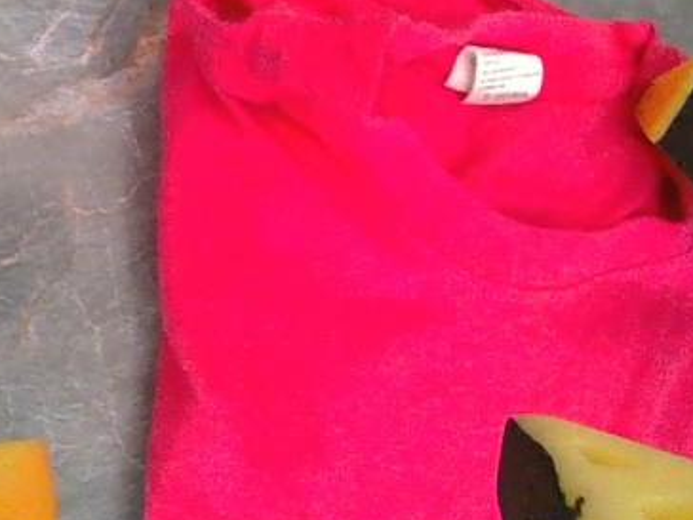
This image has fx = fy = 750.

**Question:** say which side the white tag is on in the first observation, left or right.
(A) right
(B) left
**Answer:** (A)

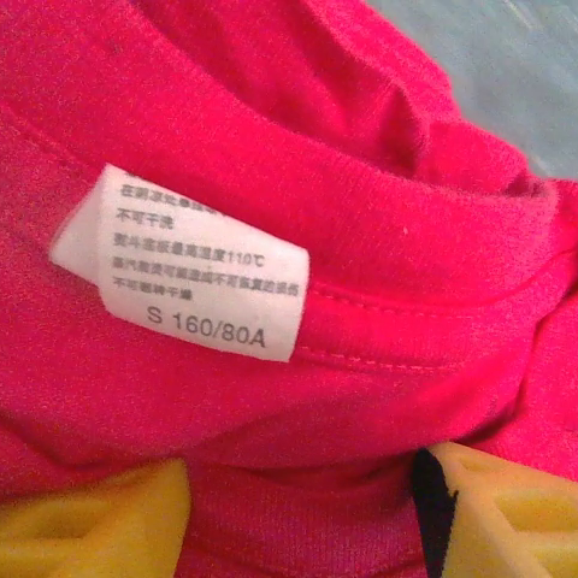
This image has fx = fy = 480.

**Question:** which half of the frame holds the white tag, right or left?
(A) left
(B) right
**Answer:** (A)

